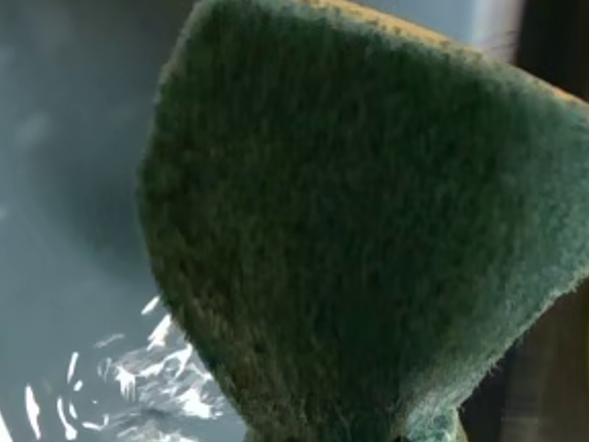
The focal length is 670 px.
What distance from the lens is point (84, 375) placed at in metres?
0.183

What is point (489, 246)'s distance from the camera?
0.268 feet

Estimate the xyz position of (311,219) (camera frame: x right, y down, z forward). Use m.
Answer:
(0.002, 0.000, 0.084)

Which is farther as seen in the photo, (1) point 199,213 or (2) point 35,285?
(2) point 35,285

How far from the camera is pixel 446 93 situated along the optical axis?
0.262 feet

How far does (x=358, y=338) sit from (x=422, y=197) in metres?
0.019

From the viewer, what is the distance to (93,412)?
185mm

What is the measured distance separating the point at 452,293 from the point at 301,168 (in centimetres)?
2.5

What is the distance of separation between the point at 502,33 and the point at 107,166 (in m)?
0.120

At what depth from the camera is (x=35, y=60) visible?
16.9 cm

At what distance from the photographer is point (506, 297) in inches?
3.30

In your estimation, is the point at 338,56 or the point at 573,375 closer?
the point at 338,56

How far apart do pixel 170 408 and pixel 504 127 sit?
142 mm

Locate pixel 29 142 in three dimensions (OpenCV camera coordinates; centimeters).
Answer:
(-6.5, -1.9, 17.1)

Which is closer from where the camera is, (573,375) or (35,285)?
(35,285)

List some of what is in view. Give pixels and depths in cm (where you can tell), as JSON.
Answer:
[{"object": "little water", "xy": [56, 440]}, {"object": "sponge", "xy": [383, 236], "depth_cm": 8.2}]

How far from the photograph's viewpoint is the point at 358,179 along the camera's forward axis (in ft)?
0.269

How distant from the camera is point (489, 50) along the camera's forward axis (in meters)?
0.197
